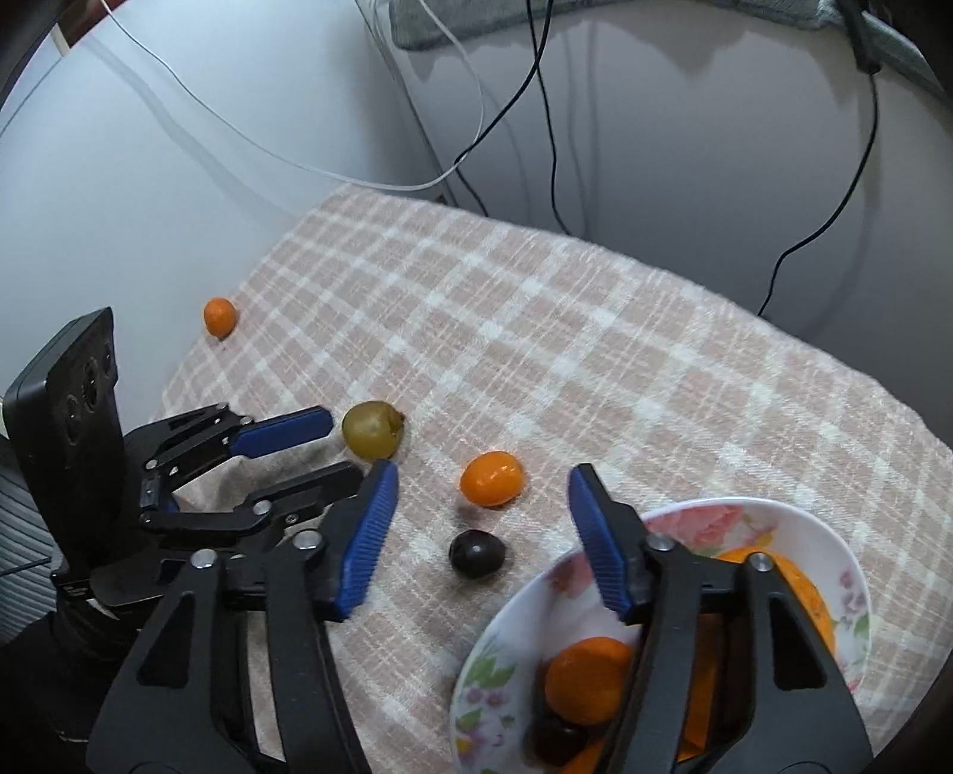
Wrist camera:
Q: how wide would u say the small orange fruit near (494, 477) is
Use cm.
A: about 2.9cm
Q: whats closer to the camera the cloth near (560, 353) or the floral bowl
A: the floral bowl
Q: What's the z-distance of the dark round fruit near (477, 552) from the camera (cm)?
A: about 13.6cm
